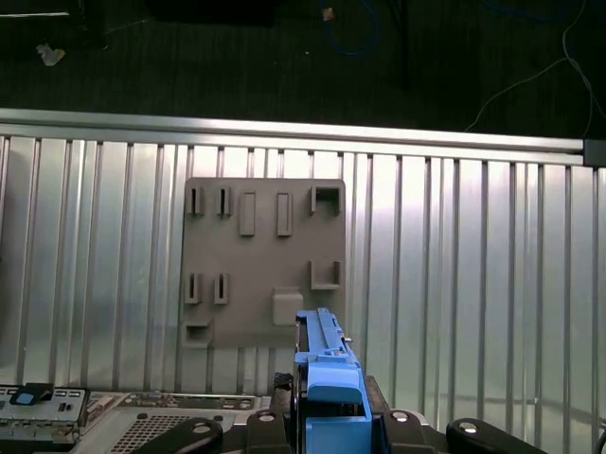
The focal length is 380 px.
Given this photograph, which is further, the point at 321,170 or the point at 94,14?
the point at 94,14

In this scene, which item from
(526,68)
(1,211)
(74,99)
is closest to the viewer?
(1,211)

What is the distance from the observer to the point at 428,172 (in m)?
0.509

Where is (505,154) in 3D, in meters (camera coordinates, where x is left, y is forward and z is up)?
(-0.278, 0.511, 0.106)

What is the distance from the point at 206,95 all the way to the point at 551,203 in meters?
1.156

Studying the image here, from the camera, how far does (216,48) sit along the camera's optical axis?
4.388 feet

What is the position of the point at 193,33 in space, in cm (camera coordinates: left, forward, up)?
(39.4, 133.6, 71.4)

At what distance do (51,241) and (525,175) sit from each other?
64.0 centimetres

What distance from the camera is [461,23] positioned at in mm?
1390

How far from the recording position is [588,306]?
51.0 centimetres

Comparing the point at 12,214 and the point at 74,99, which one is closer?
the point at 12,214

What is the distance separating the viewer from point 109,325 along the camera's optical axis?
1.566 feet

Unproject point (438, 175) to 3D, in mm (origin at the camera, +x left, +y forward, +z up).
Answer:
(-185, 508, 77)

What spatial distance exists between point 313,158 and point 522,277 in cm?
32.7

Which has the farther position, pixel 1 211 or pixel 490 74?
pixel 490 74

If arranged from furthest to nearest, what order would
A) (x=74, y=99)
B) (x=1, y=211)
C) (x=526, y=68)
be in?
1. (x=526, y=68)
2. (x=74, y=99)
3. (x=1, y=211)

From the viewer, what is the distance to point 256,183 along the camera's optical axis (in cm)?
48.2

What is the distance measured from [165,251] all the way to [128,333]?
0.115 meters

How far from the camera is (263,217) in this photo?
479 millimetres

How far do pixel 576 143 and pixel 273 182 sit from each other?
425mm

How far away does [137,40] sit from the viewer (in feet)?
4.350

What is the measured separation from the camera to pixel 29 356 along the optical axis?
1.540 ft

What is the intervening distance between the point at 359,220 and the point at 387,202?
46mm
